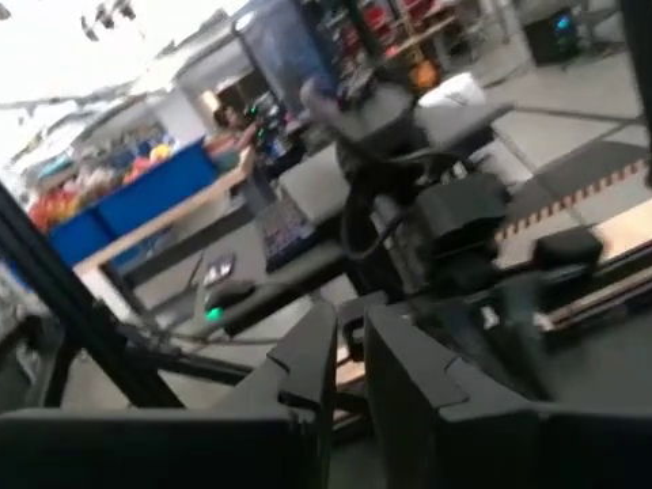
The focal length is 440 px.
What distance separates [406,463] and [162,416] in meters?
0.057

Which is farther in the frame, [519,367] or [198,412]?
[519,367]

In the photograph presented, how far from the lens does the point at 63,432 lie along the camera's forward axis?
0.033m

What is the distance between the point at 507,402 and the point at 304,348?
1.29 inches

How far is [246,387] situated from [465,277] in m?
0.284

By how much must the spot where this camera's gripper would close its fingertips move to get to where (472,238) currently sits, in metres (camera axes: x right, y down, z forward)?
(0.101, -0.023, 0.216)

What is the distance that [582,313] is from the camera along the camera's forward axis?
540 millimetres

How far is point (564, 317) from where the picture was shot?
545 mm

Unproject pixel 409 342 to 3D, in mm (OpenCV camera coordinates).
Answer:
(15, 18, 82)

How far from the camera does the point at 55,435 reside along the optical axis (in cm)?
3.3

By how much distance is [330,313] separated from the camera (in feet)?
0.321

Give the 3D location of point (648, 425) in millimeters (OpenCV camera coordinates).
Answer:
(25, 14, 36)

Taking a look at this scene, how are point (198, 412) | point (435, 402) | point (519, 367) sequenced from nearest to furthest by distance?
point (198, 412) < point (435, 402) < point (519, 367)

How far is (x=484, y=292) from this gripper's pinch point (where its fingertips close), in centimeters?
24.1

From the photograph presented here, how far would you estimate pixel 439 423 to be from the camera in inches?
2.49

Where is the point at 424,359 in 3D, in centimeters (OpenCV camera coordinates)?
(1.6, 1.9, 7.5)

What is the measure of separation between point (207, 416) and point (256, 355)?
0.575 m

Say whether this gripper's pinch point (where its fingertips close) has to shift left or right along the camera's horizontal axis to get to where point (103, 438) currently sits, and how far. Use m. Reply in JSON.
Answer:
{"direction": "left", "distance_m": 0.022}

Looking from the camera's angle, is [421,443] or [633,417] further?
[421,443]

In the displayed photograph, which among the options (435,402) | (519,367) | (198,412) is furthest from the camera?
(519,367)

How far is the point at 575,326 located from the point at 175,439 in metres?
0.593

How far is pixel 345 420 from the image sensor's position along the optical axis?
55.0cm

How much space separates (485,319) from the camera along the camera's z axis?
0.315 m

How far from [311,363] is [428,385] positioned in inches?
0.73

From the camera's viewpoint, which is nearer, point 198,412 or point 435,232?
point 198,412

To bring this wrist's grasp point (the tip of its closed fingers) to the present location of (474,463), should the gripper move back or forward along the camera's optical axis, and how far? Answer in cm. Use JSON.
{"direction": "back", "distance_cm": 5.5}

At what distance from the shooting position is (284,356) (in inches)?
2.91
